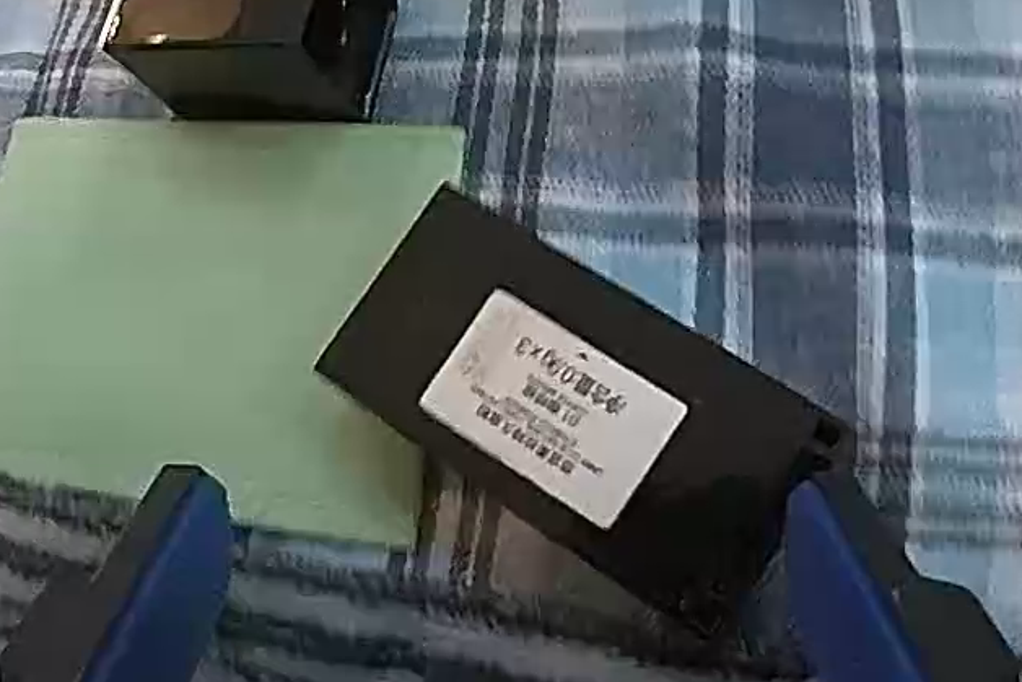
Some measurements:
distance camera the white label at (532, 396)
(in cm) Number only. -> 12.9
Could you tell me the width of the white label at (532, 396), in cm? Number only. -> 1.9
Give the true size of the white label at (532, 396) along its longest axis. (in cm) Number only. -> 3.1
